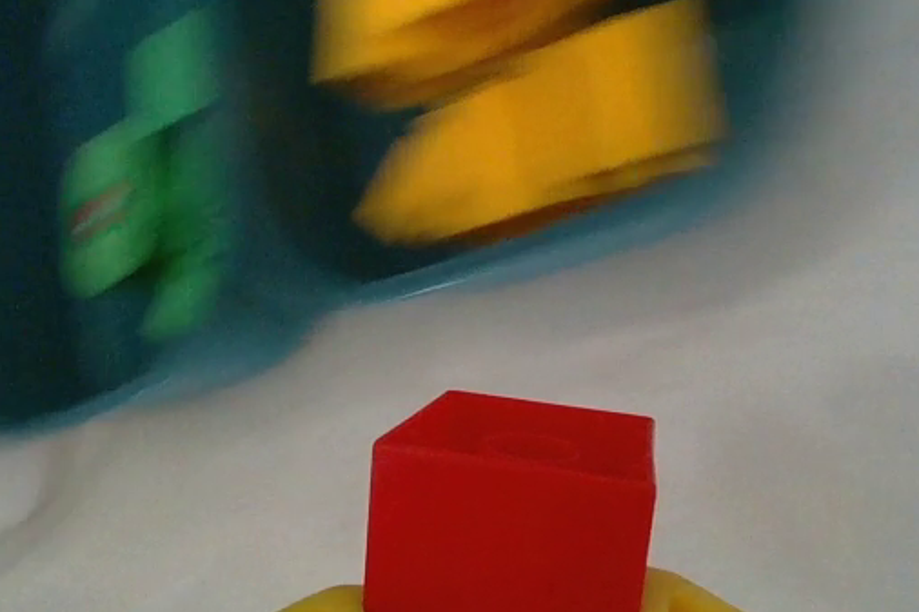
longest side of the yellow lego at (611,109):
11 cm
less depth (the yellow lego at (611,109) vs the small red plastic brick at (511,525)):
the small red plastic brick
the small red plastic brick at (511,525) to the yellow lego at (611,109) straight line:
14 cm
